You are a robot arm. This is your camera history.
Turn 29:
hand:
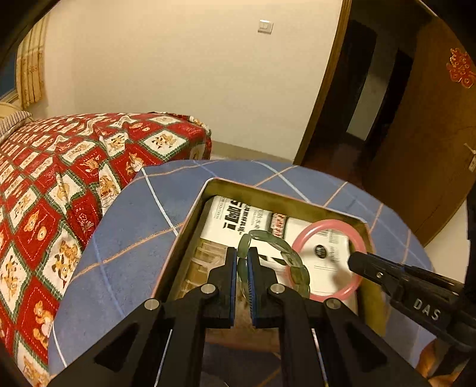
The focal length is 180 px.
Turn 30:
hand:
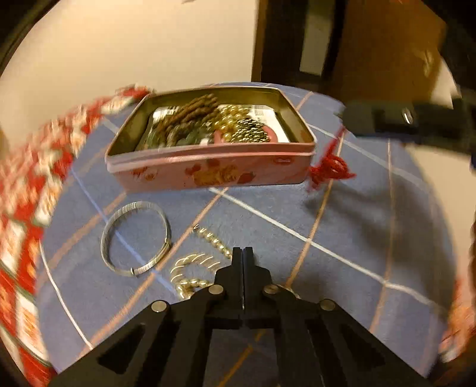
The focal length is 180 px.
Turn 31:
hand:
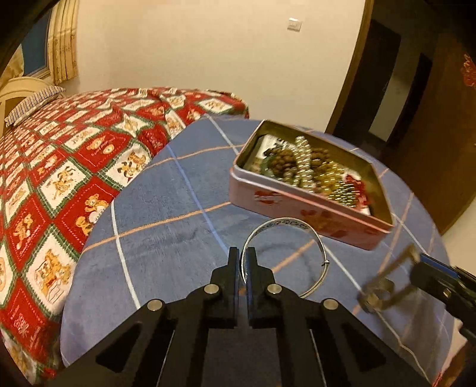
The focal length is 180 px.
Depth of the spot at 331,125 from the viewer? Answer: The spot at 331,125 sits about 1201 mm away.
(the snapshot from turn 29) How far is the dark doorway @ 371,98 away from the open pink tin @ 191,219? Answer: Straight line: 3292 mm.
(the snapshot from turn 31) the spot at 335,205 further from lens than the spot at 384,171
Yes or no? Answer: No
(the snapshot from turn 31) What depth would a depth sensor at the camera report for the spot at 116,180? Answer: That's 206 mm.
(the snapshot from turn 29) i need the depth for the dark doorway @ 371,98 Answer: About 1979 mm from the camera.
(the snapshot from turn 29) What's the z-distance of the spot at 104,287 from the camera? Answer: The depth is 124 mm.
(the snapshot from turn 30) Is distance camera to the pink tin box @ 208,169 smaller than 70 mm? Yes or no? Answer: No
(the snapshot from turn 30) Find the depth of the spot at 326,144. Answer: Looks like 223 mm.
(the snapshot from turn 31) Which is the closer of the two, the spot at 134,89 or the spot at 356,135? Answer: Closer: the spot at 134,89
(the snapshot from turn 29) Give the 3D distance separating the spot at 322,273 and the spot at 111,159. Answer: It comes to 353 mm.
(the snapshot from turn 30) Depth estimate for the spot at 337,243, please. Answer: The depth is 141 mm.
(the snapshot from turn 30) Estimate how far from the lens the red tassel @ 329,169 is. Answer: Approximately 107 mm.
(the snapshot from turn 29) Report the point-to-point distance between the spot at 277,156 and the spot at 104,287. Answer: About 1409 mm apart.
